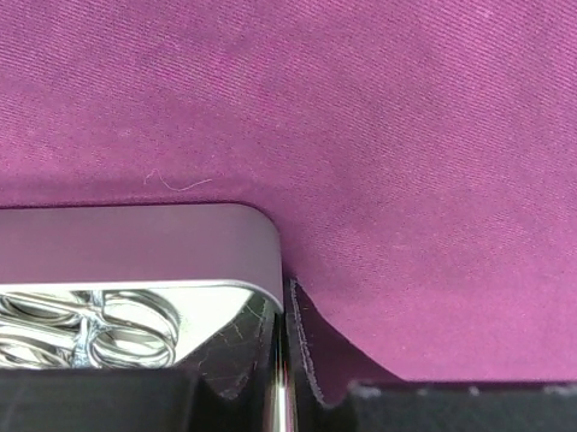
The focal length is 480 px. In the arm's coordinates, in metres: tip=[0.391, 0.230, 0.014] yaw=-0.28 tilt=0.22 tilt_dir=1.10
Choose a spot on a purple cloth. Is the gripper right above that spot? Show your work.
Purple cloth: pixel (434, 106)
Spot straight below the gripper: (279, 287)
Gap right in the image ≈ 0.036 m
Gap up in the image ≈ 0.061 m
Image right, in the arm's axes = (cos(yaw), sin(yaw)) = (cos(-0.28), sin(-0.28)) = (0.961, -0.276)
Image up, in the arm's axes = (-sin(yaw), cos(yaw)) = (0.276, 0.961)
Move = gap right · image right + gap up · image up = 0.036 · (0.961, -0.276) + 0.061 · (0.276, 0.961) = (0.051, 0.049) m
Target = tip + move = (0.391, 0.230) + (0.051, 0.049) = (0.442, 0.279) m
Distance to move = √(0.051² + 0.049²) = 0.071 m
Lined up (within 0.02 m)? 0.071 ≥ 0.02, so no
